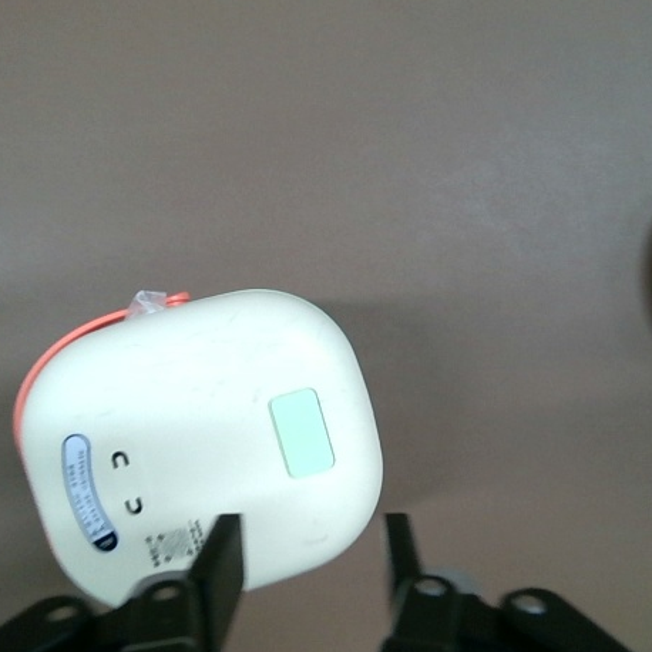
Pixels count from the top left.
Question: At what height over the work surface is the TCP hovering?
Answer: 31.5 cm

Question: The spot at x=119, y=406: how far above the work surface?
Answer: 18.0 cm

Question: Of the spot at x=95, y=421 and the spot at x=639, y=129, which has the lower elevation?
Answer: The spot at x=639, y=129

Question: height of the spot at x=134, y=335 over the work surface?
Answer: 17.1 cm

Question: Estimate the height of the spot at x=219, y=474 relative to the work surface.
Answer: 18.2 cm

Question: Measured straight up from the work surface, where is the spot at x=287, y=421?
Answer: 18.1 cm

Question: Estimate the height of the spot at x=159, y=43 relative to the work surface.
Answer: 0.0 cm

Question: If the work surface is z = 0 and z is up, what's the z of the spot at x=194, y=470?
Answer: 18.2 cm

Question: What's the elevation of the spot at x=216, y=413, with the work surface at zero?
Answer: 18.2 cm

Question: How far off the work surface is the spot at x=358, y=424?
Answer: 17.2 cm

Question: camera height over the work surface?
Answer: 46.7 cm

